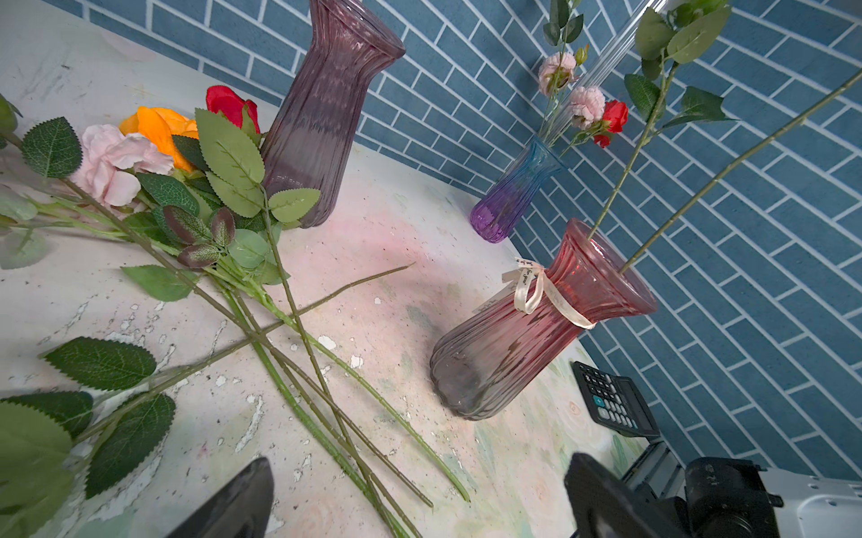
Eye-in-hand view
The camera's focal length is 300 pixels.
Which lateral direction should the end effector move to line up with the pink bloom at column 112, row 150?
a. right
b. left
b. left
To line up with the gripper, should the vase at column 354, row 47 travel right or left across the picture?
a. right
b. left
a. right
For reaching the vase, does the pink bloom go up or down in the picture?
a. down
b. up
b. up
